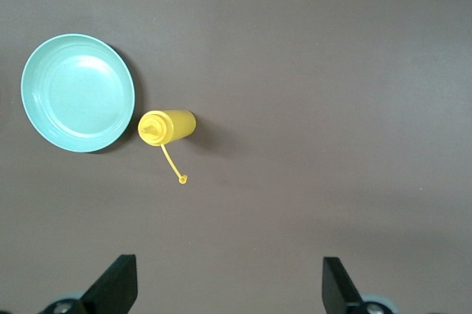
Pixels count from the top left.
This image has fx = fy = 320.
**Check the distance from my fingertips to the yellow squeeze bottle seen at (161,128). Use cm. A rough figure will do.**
28 cm

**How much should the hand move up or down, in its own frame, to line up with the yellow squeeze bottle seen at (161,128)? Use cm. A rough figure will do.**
6 cm up

